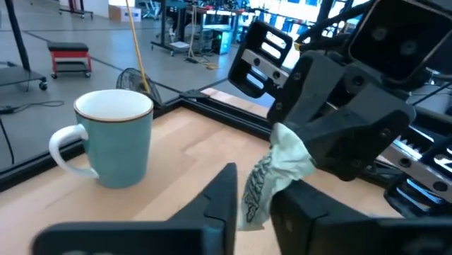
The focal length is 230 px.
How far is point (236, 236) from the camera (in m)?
0.291
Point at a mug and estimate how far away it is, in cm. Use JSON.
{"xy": [114, 110], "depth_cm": 28.0}
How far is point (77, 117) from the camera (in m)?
0.270
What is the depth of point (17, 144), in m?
1.523
